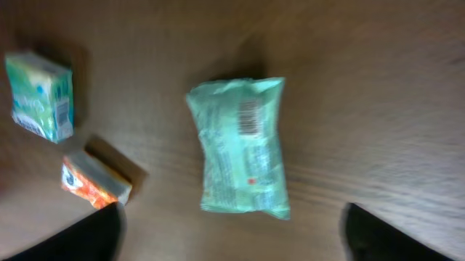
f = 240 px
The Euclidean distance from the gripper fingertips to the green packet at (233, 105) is 3 in.
